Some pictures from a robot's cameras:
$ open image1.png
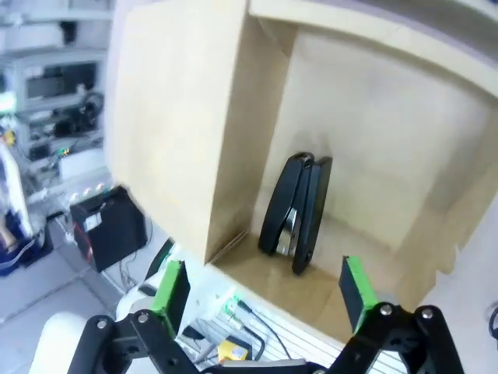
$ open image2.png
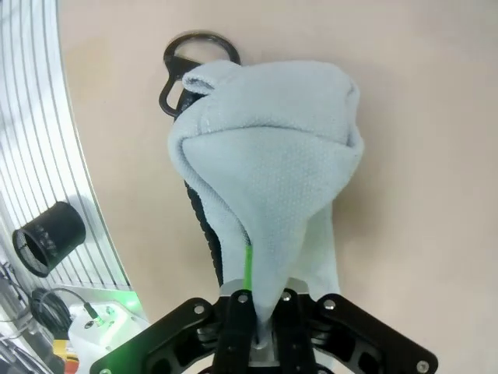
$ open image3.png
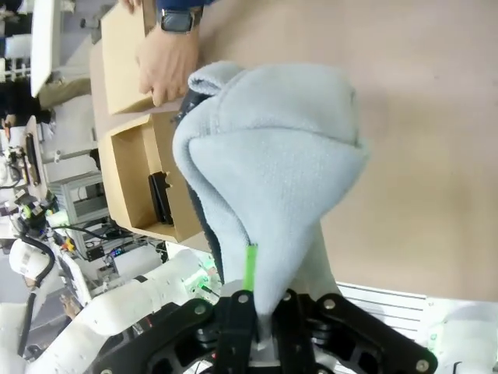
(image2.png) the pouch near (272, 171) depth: 91 mm
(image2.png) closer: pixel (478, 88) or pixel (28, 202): pixel (478, 88)
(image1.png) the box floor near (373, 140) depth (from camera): 221 mm
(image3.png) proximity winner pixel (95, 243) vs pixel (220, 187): pixel (220, 187)
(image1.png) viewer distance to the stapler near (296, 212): 259 mm
